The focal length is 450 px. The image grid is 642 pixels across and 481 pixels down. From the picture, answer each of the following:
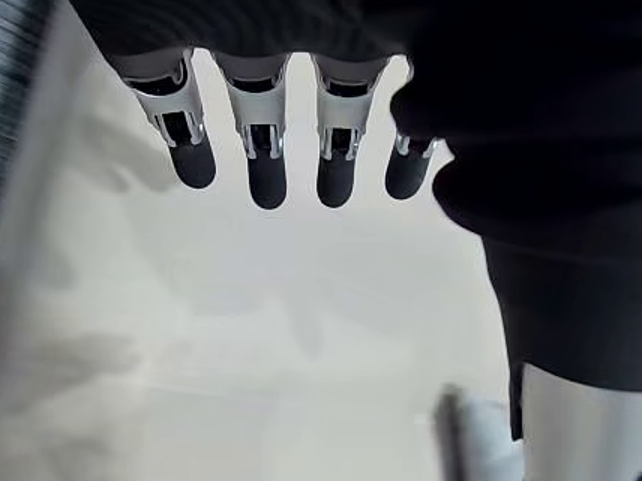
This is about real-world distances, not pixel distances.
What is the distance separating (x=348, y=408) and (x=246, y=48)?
25.7 centimetres

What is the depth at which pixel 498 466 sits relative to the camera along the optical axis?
0.330 meters

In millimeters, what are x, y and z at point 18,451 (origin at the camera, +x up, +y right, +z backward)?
(-82, -117, -182)

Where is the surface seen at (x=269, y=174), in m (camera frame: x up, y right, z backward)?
(0.025, -0.020, -0.179)

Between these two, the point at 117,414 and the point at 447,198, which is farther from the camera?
the point at 117,414

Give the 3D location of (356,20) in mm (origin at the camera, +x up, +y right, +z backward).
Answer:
(32, 5, -67)

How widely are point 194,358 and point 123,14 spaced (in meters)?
0.174

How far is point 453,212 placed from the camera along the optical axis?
0.218ft

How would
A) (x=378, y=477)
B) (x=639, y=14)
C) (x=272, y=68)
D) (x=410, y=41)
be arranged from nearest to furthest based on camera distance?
(x=639, y=14) → (x=410, y=41) → (x=272, y=68) → (x=378, y=477)

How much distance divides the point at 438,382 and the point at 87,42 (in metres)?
0.329

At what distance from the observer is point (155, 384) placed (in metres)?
0.212

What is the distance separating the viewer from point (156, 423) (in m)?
0.211

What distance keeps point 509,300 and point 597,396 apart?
1.7 cm

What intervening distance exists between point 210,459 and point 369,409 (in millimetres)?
121

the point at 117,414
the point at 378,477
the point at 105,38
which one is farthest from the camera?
the point at 378,477

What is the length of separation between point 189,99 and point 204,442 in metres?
0.169

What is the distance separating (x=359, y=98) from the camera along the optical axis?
13.4 centimetres

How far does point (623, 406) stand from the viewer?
2.27 inches

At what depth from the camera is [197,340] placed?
227 millimetres

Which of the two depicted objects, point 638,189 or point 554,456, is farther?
point 554,456

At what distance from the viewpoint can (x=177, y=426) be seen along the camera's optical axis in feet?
0.714

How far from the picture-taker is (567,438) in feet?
0.212

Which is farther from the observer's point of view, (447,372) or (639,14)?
(447,372)
